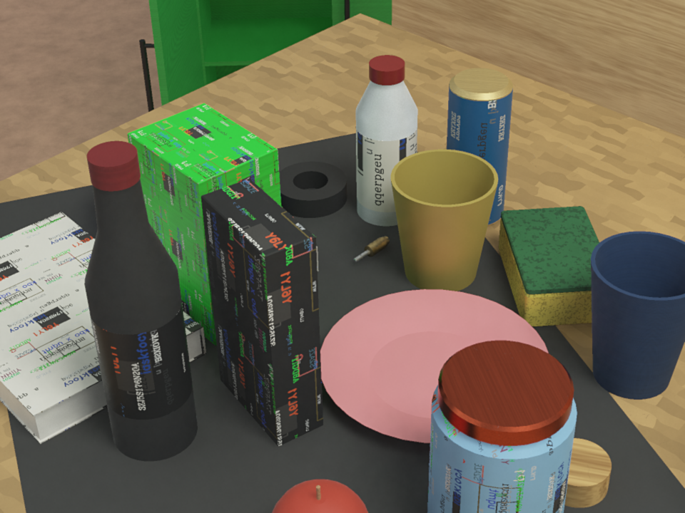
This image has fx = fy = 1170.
(1) Estimate the physical length of the cup located at x=442, y=229 from the picture. [centimetres] Answer in JSON.
Solution: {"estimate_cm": 11.5}
(2) what length is the box located at x=265, y=308
[centimetres] Answer in JSON.
Solution: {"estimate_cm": 18.5}
(3) Can I get the width of the cup located at x=442, y=229? [centimetres] Answer in JSON.
Solution: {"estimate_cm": 7.1}
